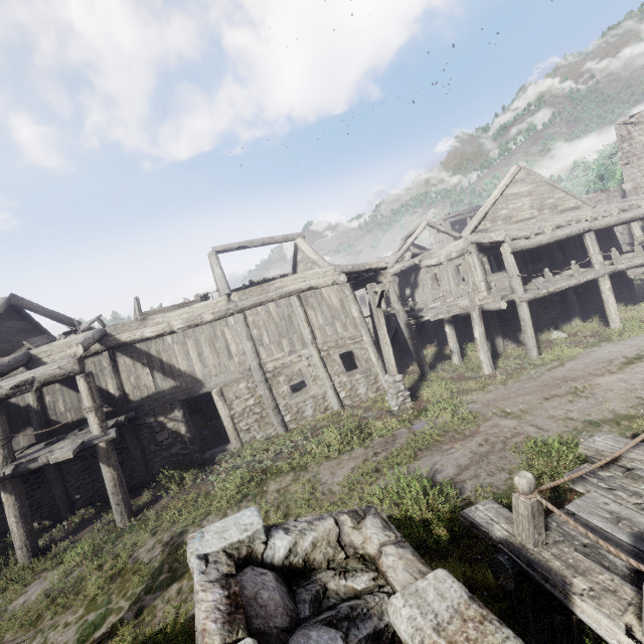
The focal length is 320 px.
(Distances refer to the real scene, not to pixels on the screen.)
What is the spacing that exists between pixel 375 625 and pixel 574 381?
11652 millimetres

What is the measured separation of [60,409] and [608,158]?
4620 centimetres

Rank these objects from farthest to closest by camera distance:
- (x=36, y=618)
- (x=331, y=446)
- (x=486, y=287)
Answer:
(x=486, y=287)
(x=331, y=446)
(x=36, y=618)

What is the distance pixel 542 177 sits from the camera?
17297mm

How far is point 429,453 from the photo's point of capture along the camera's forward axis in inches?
335

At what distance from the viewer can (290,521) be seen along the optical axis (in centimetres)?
238

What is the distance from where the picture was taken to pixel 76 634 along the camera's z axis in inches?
229

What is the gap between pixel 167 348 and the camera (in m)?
12.0

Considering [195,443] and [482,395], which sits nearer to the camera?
[482,395]

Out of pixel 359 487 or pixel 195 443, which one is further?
pixel 195 443

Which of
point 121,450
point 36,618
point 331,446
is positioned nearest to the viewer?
point 36,618

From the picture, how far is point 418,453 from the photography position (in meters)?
8.64

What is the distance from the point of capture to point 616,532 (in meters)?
3.36

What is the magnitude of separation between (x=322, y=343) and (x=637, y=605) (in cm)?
1133

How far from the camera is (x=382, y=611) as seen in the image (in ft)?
6.39

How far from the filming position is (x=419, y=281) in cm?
2130

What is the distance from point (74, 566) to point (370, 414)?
9347 mm

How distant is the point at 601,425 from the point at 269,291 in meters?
11.1

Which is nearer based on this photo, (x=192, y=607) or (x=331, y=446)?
(x=192, y=607)

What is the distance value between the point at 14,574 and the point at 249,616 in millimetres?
10729

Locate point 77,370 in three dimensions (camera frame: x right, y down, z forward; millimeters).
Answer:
(-6951, 1390, 9172)

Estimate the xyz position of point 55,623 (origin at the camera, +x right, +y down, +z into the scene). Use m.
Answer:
(-5.14, 5.82, 6.22)

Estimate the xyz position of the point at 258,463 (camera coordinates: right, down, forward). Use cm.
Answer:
(-213, 472, 1074)
